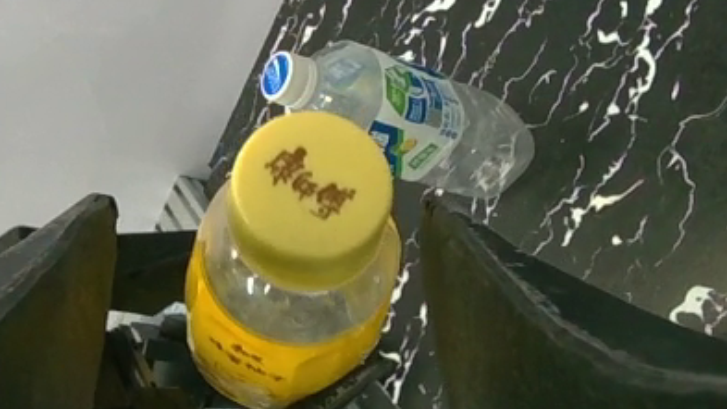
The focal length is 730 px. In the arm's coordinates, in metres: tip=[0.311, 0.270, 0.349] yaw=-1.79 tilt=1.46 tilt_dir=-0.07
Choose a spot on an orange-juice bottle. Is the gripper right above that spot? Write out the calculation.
Orange-juice bottle: pixel (295, 265)
Where the gripper would land: (387, 247)
Gap right in the image ≈ 0.012 m (measured parallel to the ground, though from here the point appears left of the landing spot)
Gap up in the image ≈ -0.015 m
Image right, in the arm's axes = (cos(yaw), sin(yaw)) = (cos(-1.79), sin(-1.79)) = (-0.217, -0.976)
Image up, in the arm's axes = (-sin(yaw), cos(yaw)) = (0.976, -0.217)
Move = gap right * image right + gap up * image up = 0.012 * (-0.217, -0.976) + (-0.015) * (0.976, -0.217) = (-0.017, -0.008) m
New position = tip + move = (0.311, 0.270) + (-0.017, -0.008) = (0.294, 0.262) m
Distance to move = sqrt((-0.017)^2 + (-0.008)^2) = 0.019 m
Lined up (within 0.02 m)? 0.019 < 0.02, so yes
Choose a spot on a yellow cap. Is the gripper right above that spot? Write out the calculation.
Yellow cap: pixel (311, 178)
Where the gripper would land: (387, 247)
Gap right in the image ≈ 0.019 m (measured parallel to the ground, though from here the point appears left of the landing spot)
Gap up in the image ≈ -0.001 m
Image right, in the arm's axes = (cos(yaw), sin(yaw)) = (cos(-1.79), sin(-1.79)) = (-0.217, -0.976)
Image up, in the arm's axes = (-sin(yaw), cos(yaw)) = (0.976, -0.217)
Move = gap right * image right + gap up * image up = 0.019 * (-0.217, -0.976) + (-0.001) * (0.976, -0.217) = (-0.005, -0.018) m
New position = tip + move = (0.311, 0.270) + (-0.005, -0.018) = (0.306, 0.252) m
Distance to move = sqrt((-0.005)^2 + (-0.018)^2) = 0.019 m
Lined up (within 0.02 m)? 0.019 < 0.02, so yes
